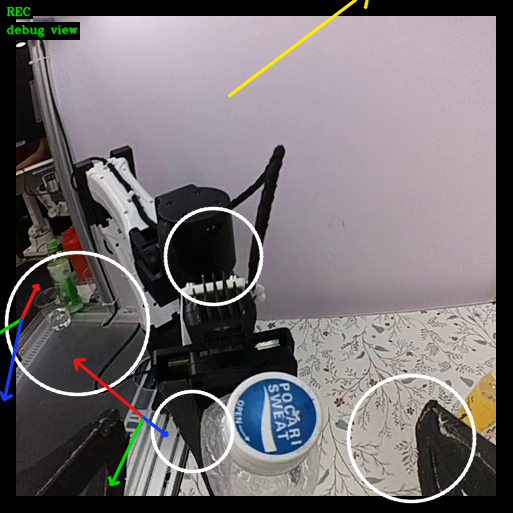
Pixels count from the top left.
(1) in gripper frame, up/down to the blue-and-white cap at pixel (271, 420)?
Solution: About 0.4cm up.
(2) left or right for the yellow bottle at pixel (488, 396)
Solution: Looks like right.
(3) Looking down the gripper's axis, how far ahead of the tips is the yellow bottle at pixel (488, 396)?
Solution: 15.3cm along the approach axis.
